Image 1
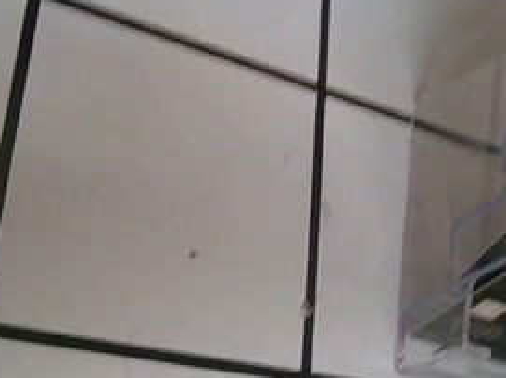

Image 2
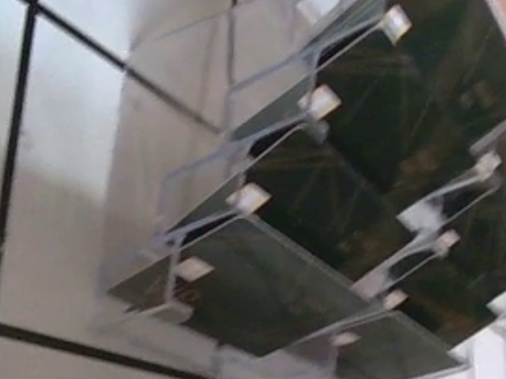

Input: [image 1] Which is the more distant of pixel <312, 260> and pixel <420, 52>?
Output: Pixel <420, 52>
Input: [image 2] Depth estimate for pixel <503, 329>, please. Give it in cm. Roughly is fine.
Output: 60 centimetres
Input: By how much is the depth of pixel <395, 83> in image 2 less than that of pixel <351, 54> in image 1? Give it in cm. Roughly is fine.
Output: 5 centimetres
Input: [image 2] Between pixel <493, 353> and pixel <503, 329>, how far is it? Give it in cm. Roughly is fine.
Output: 4 centimetres
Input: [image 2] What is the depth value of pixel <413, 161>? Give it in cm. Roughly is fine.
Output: 26 centimetres
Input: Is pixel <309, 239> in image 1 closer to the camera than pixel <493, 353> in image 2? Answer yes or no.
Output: Yes
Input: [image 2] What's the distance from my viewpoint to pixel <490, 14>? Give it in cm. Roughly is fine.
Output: 24 centimetres
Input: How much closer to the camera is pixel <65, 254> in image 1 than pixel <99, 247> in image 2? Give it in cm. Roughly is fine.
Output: 3 centimetres
